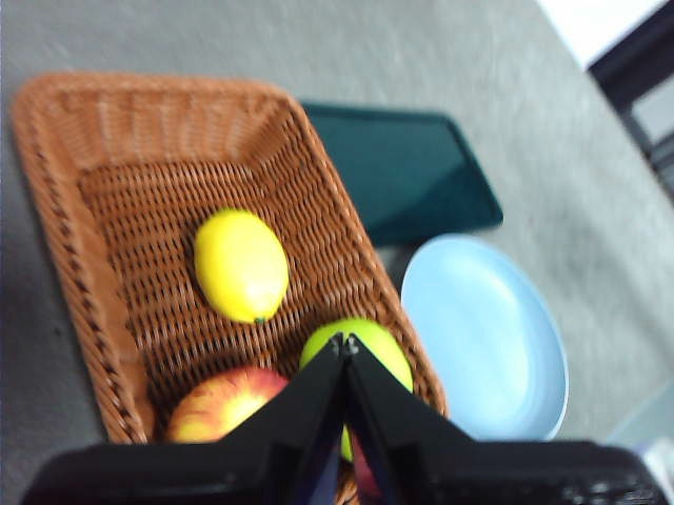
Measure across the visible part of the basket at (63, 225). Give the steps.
Physical size ≈ 19.4 cm
Edges: (67, 299), (354, 209)
Apparent size = √((354 − 67)² + (299 − 209)²) = 301 px
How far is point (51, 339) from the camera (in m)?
0.274
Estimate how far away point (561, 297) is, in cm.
56.1
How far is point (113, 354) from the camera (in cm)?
22.9
